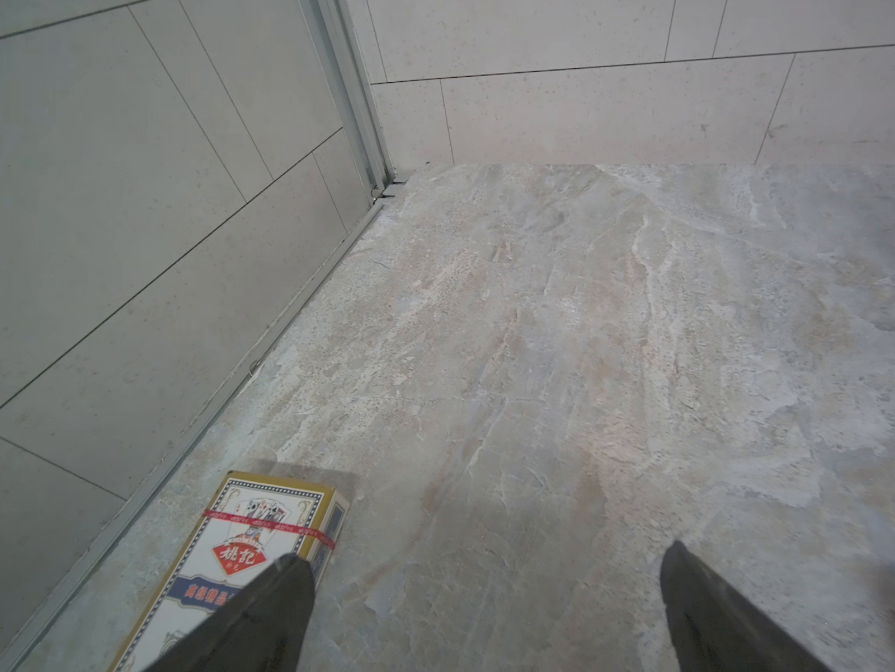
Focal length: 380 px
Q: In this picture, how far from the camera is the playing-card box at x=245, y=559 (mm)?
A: 155 millimetres
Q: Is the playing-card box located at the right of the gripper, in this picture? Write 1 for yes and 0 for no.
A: 0
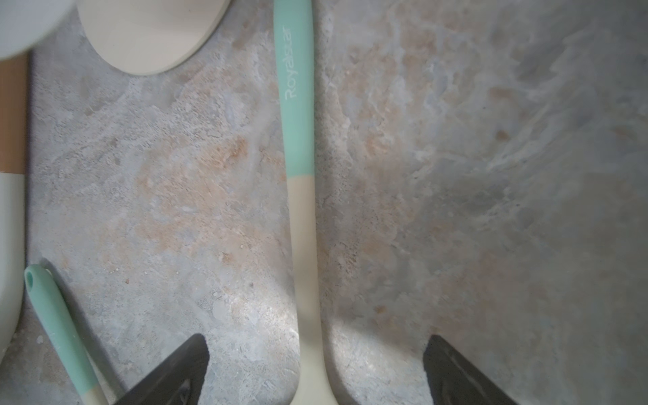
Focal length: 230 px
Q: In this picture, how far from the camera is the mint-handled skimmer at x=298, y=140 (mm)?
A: 119 millimetres
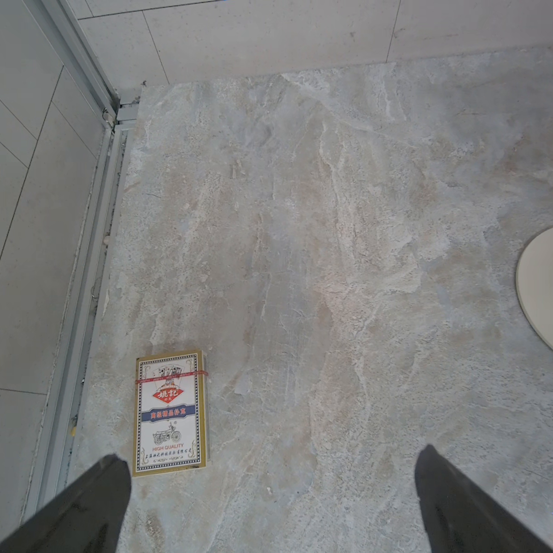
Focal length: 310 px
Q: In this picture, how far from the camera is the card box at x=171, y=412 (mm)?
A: 252 millimetres
